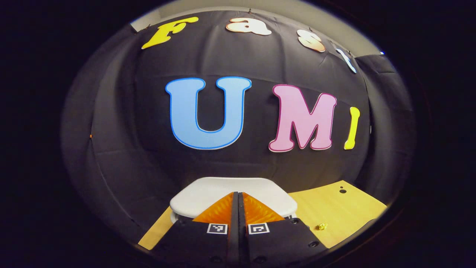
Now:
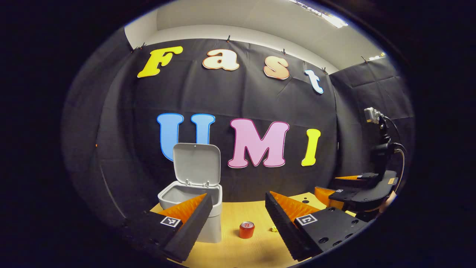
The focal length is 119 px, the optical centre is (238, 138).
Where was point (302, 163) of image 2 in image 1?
[345, 146]
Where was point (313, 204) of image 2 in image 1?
[353, 194]
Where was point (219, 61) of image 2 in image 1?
[246, 26]
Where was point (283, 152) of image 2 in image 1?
[331, 132]
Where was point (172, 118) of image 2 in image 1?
[188, 84]
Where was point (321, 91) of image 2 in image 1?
[354, 70]
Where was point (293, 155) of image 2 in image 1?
[338, 136]
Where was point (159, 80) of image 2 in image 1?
[169, 48]
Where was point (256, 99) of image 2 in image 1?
[299, 65]
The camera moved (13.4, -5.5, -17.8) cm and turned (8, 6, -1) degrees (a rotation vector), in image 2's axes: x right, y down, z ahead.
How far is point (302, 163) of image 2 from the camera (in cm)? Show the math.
In image 1: (345, 146)
Lens distortion: too large to triangulate
Estimated depth ≈ 73.4 cm
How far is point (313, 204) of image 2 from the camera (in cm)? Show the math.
In image 1: (353, 194)
Lens distortion: too large to triangulate
Estimated depth ≈ 59.1 cm
